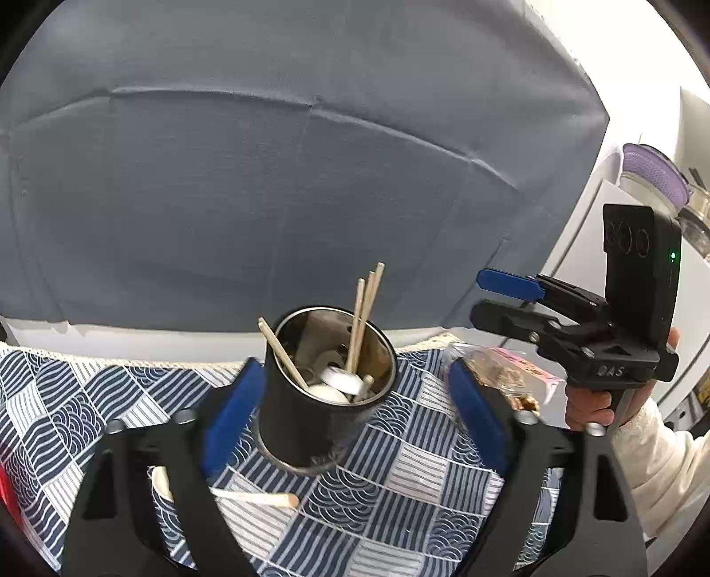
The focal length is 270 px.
As for the black metal utensil cup near (311,413) and the wooden handle near (253,497), the farther away is the wooden handle.
Looking at the grey backdrop near (289,178) and the point at (392,260), what sits nearer the lens is the grey backdrop near (289,178).
The depth of the point at (415,73) is 215 mm.
